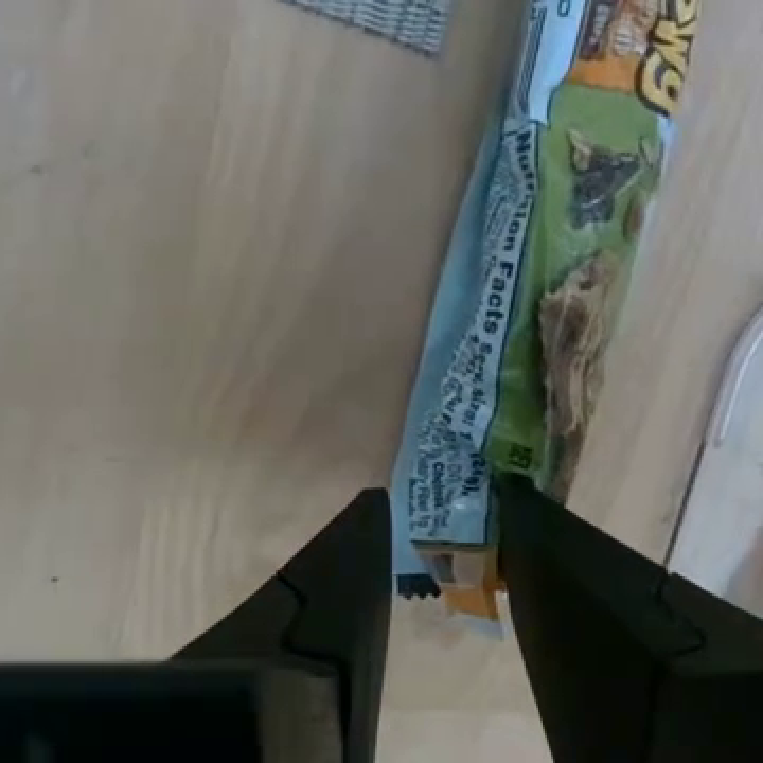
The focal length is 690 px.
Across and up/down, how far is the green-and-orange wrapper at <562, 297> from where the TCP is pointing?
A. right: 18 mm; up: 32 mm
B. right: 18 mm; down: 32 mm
A

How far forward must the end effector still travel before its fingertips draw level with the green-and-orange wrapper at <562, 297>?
7 mm.

